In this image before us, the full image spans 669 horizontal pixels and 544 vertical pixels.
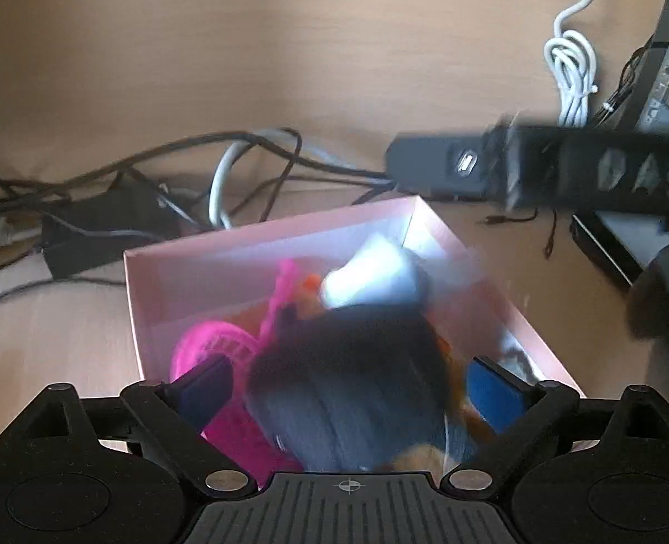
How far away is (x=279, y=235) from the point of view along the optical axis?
0.25 metres

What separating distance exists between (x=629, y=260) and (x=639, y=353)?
9.2cm

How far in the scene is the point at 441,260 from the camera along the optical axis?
0.880 feet

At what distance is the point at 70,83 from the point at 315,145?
208mm

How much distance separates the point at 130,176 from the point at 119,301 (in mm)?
101

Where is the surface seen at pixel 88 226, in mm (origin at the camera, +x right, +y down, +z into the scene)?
(-182, -32, 266)

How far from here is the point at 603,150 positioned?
81 mm

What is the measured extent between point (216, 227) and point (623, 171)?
0.22m

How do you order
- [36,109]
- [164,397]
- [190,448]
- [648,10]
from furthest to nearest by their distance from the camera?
[648,10]
[36,109]
[164,397]
[190,448]

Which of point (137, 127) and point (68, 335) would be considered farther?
point (137, 127)

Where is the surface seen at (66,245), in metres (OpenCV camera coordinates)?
(-0.196, -0.018, 0.257)

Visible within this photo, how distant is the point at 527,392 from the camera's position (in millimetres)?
101

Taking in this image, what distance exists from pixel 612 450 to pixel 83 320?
29.9 centimetres

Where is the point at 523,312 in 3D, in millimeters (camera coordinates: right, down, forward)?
(152, 34, 308)

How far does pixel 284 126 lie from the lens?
1.041ft

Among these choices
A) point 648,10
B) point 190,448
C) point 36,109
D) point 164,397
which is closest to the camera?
point 190,448

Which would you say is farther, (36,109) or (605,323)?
(605,323)

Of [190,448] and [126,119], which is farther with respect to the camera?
[126,119]

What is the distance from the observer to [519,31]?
0.969ft

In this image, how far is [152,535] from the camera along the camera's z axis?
4.6cm

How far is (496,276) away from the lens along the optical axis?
0.33 meters

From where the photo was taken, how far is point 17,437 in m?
0.06

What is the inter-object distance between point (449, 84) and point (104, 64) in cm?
28.0
